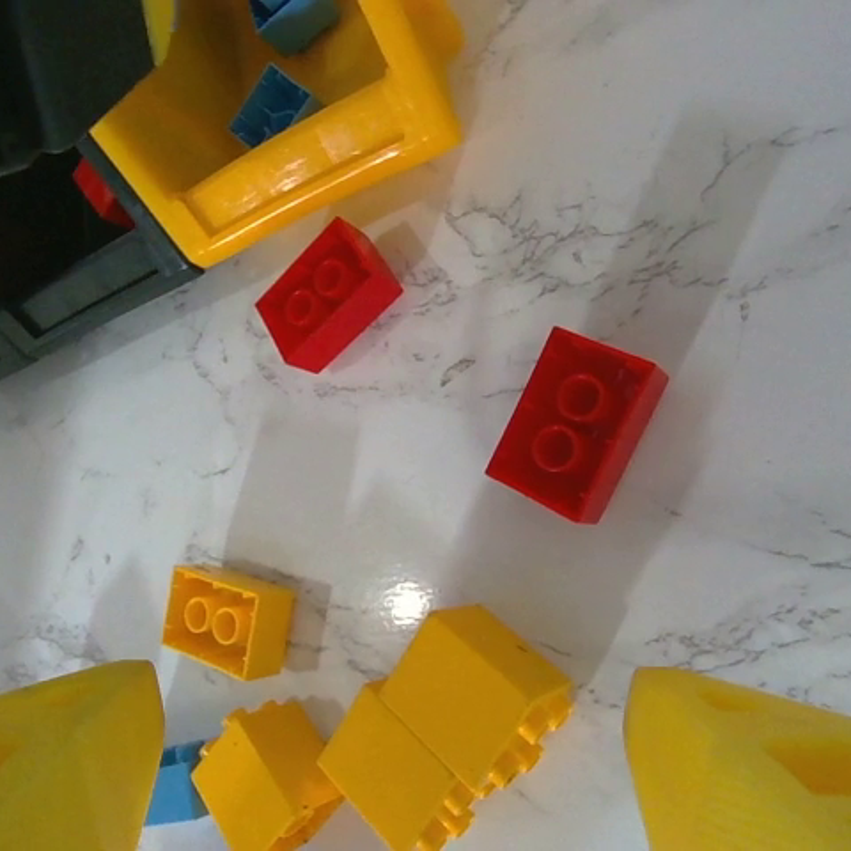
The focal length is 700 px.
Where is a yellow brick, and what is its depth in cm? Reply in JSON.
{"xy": [226, 619], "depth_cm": 26.1}
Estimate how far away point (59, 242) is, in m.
0.362
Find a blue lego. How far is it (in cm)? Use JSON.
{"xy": [174, 802], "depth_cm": 24.6}
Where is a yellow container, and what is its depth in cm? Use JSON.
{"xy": [218, 194], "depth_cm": 25.9}
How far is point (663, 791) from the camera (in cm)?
8.2
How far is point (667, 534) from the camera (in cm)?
19.8
